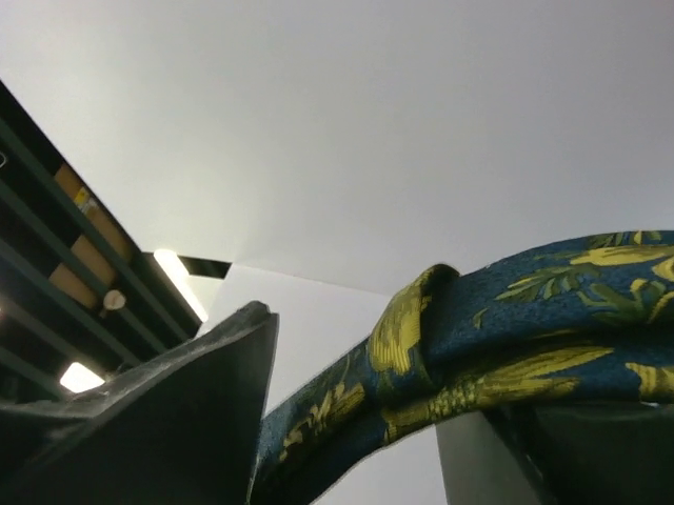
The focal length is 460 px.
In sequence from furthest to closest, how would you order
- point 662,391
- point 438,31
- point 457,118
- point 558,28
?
point 457,118 → point 438,31 → point 558,28 → point 662,391

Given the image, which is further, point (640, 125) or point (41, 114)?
point (41, 114)

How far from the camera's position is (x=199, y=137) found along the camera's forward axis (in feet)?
2.569

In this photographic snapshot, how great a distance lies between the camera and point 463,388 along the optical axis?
77mm

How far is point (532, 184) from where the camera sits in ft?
2.211

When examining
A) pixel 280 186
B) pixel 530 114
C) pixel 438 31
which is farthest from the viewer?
pixel 280 186

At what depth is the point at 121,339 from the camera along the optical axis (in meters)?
1.901

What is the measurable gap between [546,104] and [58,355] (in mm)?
1770

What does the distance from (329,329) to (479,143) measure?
1.827 feet

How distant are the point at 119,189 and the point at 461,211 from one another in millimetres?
699

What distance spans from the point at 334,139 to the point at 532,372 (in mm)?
672

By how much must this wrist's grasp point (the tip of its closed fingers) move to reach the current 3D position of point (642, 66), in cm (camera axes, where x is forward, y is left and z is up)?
(33.5, -33.4, 22.3)

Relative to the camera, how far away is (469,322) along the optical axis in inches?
3.18

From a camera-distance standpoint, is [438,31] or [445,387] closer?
[445,387]

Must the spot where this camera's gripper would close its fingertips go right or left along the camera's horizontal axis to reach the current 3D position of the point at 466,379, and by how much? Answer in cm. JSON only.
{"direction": "right", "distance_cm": 1.9}

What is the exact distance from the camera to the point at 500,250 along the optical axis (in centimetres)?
82.4

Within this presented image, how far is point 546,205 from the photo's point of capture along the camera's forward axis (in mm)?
700

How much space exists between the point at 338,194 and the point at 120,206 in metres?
0.528

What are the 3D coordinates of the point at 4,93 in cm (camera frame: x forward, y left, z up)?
(142.4, 101.2, 48.7)

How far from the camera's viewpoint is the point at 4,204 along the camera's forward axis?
145.6 centimetres

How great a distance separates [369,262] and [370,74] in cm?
45.4

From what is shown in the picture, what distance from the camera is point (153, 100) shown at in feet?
2.424

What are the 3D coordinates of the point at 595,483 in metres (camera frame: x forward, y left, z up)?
(0.051, -0.030, -0.027)

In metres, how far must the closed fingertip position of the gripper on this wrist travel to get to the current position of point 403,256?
0.786

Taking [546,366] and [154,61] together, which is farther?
[154,61]

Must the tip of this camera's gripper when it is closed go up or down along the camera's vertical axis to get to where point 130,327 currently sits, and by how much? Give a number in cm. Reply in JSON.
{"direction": "down", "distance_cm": 29.4}

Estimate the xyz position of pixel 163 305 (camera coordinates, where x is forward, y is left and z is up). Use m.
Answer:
(2.051, 0.762, -0.235)
